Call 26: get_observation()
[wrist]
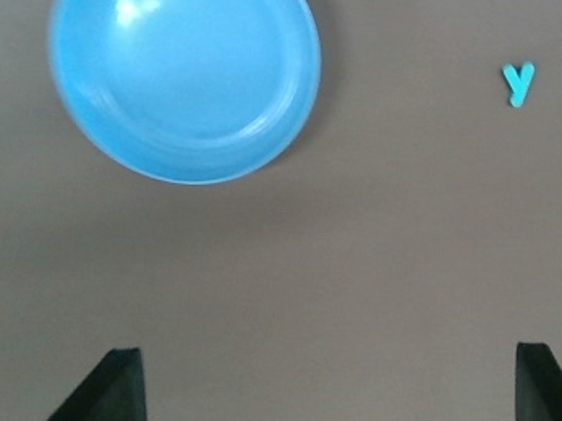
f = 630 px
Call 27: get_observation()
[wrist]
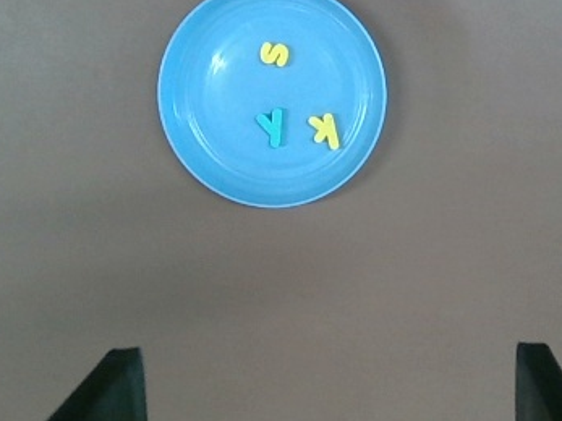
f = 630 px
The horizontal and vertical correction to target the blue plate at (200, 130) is 0.145 m to the left and 0.018 m up.
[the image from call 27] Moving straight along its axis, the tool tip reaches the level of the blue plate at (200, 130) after 0.401 m.
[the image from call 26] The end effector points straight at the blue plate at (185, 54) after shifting 0.135 m to the left and 0.085 m up.
